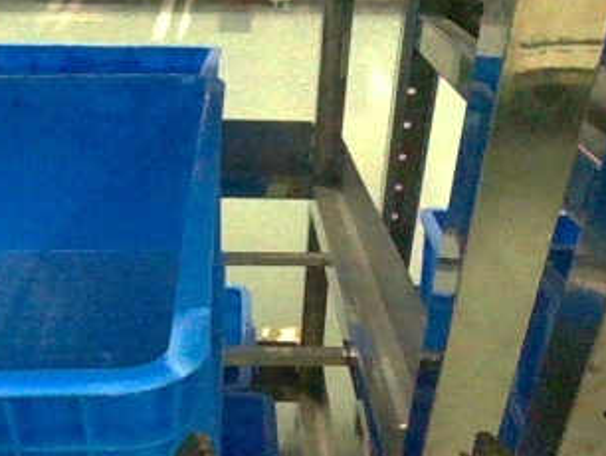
What depth would a depth sensor at the camera report for the spot at pixel (597, 304)? A rough figure will do.
40 centimeters
Which is further off, the spot at pixel (529, 227) or the spot at pixel (585, 379)?
the spot at pixel (585, 379)
When you look at this photo, can you tell me which of the two, the spot at pixel (393, 108) or the spot at pixel (353, 250), is positioned farther away from the camera that took it?
the spot at pixel (393, 108)
Ranking the spot at pixel (500, 306) and the spot at pixel (365, 296) by distance from the camera, which comes out farther?
the spot at pixel (365, 296)
What's the straight distance from the spot at pixel (585, 379) over to the spot at pixel (353, 250)? A rough figure will do.
47 centimeters
The spot at pixel (529, 227) is how far from the spot at pixel (500, 306)? A rough figure will do.
4 centimeters
Not the pixel distance, the real one: how far is the spot at pixel (393, 108) from the spot at pixel (365, 296)? A rough figure will do.
37 centimeters
